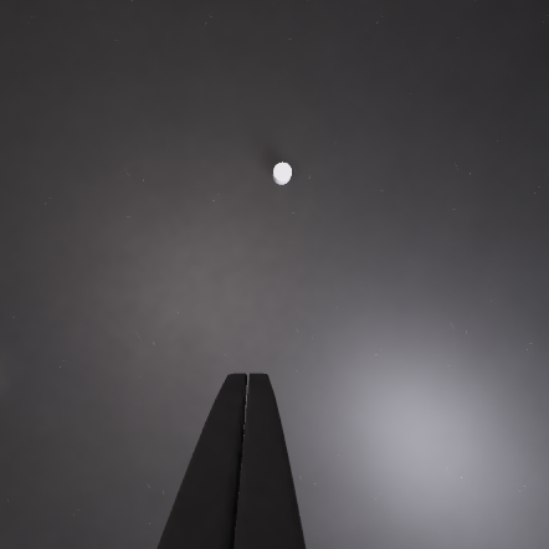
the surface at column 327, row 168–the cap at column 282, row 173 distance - 55 millimeters.
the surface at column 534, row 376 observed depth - 453 millimeters.
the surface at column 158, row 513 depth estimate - 447 millimeters.
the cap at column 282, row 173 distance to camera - 407 millimeters.
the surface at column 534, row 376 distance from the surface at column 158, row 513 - 478 millimeters.
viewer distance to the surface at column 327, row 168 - 428 millimeters.
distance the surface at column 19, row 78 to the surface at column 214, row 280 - 288 millimeters.
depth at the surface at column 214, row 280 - 432 millimeters.
